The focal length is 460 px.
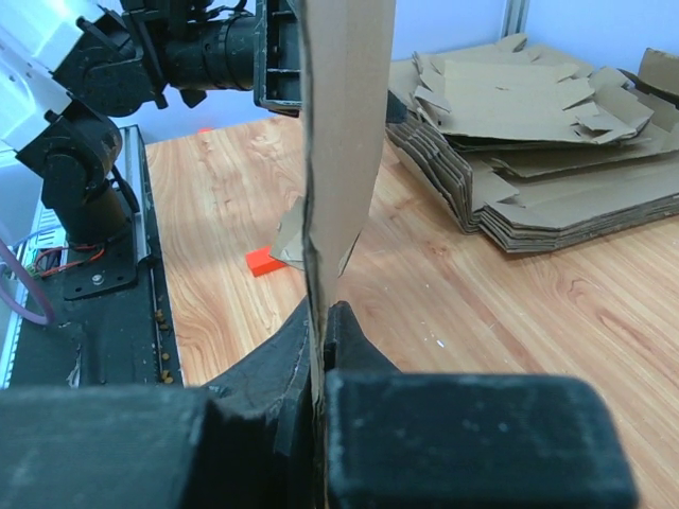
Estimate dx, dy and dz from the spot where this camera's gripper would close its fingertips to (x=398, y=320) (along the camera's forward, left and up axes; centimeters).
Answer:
(26.4, -5.8, -4.3)

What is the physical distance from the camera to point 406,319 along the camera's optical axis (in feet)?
1.35

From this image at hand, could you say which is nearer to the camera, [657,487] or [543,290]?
[657,487]

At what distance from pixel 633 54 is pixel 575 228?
0.41 meters

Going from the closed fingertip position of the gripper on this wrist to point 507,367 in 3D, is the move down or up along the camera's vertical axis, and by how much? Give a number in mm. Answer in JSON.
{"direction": "down", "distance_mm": 75}

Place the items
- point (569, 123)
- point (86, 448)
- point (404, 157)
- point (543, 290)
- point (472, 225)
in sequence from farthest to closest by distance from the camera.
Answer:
point (569, 123)
point (404, 157)
point (472, 225)
point (543, 290)
point (86, 448)

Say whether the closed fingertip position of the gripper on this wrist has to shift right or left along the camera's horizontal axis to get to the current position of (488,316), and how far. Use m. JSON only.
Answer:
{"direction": "right", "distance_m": 0.139}

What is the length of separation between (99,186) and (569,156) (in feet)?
1.74

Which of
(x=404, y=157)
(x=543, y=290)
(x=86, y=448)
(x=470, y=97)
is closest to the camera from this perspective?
(x=86, y=448)

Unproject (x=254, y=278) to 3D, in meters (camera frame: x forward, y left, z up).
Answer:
(0.465, 0.087, -0.024)

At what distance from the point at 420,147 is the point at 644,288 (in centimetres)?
26.5

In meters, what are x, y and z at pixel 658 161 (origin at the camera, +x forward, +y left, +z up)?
(0.536, -0.384, 0.112)

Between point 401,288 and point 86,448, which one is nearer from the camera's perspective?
point 86,448

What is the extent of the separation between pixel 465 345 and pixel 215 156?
45.9 centimetres

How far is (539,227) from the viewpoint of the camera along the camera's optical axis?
43.9cm

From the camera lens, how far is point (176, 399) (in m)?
0.03

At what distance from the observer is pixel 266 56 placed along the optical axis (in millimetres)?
309

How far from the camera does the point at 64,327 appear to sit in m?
0.42

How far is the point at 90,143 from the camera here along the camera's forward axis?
1.406 ft

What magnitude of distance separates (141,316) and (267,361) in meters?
0.39

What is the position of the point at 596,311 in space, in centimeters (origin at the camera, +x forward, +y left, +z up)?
(40.5, -23.3, -5.1)

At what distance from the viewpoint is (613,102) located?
612 mm

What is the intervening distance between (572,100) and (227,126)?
20.85 inches

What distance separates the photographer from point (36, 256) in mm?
509

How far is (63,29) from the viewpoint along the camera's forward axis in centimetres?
35.0

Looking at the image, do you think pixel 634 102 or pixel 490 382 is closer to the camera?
pixel 490 382

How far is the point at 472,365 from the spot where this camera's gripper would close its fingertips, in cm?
26.0
